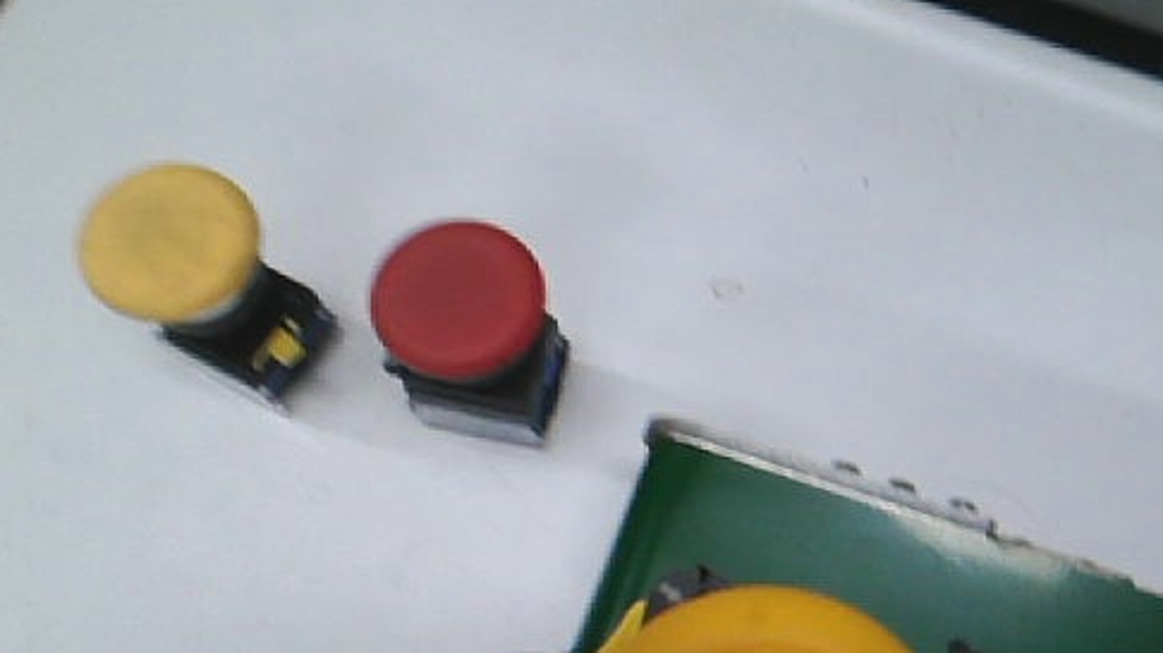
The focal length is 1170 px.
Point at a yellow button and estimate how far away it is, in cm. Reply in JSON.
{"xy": [171, 237], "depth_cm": 25.6}
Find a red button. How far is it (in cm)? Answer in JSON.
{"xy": [458, 293], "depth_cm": 25.8}
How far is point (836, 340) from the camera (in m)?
0.342
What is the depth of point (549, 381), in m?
0.306
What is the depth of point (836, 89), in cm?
36.5
